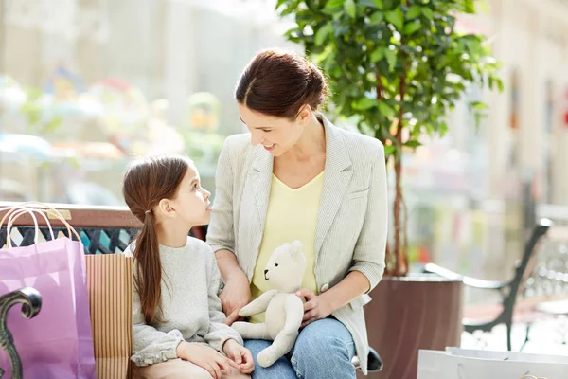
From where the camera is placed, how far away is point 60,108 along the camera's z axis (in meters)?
8.55

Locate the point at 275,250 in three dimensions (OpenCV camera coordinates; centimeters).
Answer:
(-2, 17, 244)

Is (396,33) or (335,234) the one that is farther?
(396,33)

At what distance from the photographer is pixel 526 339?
4789 millimetres

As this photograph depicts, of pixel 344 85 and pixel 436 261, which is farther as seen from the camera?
pixel 436 261

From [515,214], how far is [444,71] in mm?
7343

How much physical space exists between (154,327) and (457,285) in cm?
158

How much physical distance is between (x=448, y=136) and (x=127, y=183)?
34.7 ft

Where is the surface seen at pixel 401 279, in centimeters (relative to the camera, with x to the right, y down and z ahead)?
(47, 36, 346)

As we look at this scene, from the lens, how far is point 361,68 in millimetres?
3645

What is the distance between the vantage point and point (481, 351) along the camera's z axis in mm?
2434

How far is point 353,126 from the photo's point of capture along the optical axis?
439cm

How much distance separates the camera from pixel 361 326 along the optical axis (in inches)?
102

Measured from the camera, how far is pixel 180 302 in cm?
231

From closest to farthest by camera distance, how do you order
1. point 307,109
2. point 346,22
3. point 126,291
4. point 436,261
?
point 126,291, point 307,109, point 346,22, point 436,261

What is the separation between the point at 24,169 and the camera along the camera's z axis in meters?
8.63

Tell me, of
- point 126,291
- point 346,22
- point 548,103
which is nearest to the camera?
point 126,291

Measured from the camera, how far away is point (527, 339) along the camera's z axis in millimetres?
4828

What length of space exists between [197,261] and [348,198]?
1.63 ft

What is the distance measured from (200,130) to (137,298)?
6835mm

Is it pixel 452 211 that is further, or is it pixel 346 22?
pixel 452 211

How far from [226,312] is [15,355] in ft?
2.60

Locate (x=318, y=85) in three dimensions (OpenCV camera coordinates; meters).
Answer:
(0.10, -0.31, 2.54)
